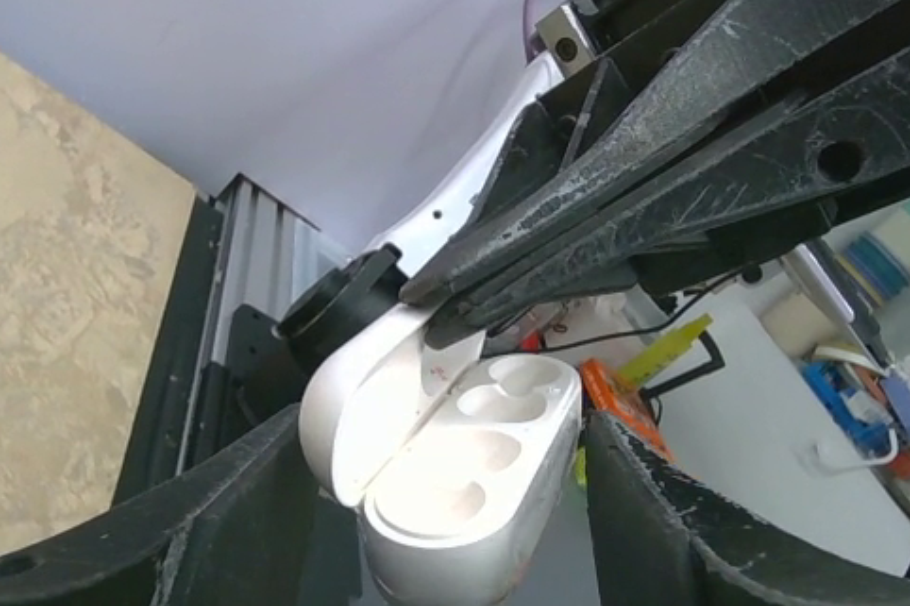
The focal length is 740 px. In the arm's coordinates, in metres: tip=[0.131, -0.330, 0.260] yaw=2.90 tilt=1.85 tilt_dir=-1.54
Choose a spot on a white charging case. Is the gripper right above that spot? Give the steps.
White charging case: at (446, 446)
Going straight down, the gripper lands at: (449, 421)
Offset right in the image ≈ -0.006 m
Offset up in the image ≈ -0.019 m
Image right, in the arm's axes = (cos(yaw), sin(yaw)) = (cos(2.90), sin(2.90)) = (-0.971, 0.239)
Image up, in the arm's axes = (-sin(yaw), cos(yaw)) = (-0.239, -0.971)
Move = offset right · image right + offset up · image up = -0.006 · (-0.971, 0.239) + (-0.019) · (-0.239, -0.971) = (0.010, 0.017) m
Goal = tip + move = (0.131, -0.330) + (0.010, 0.017) = (0.141, -0.313) m
Length of the move = √(0.010² + 0.017²) = 0.01972 m
Lined up (within 0.02 m)? 0.01972 < 0.02, so yes
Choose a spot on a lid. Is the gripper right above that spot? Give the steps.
Lid: at (384, 384)
Going straight down, the gripper lands at: (449, 421)
Offset right in the image ≈ -0.023 m
Offset up in the image ≈ -0.021 m, ignoring height (the point only appears above the landing spot because of the viewpoint)
Image right, in the arm's axes = (cos(yaw), sin(yaw)) = (cos(2.90), sin(2.90)) = (-0.971, 0.239)
Image up, in the arm's axes = (-sin(yaw), cos(yaw)) = (-0.239, -0.971)
Move = offset right · image right + offset up · image up = -0.023 · (-0.971, 0.239) + (-0.021) · (-0.239, -0.971) = (0.027, 0.015) m
Goal = tip + move = (0.131, -0.330) + (0.027, 0.015) = (0.158, -0.315) m
Length of the move = √(0.027² + 0.015²) = 0.031 m
Lined up (within 0.02 m)? 0.031 ≥ 0.02, so no
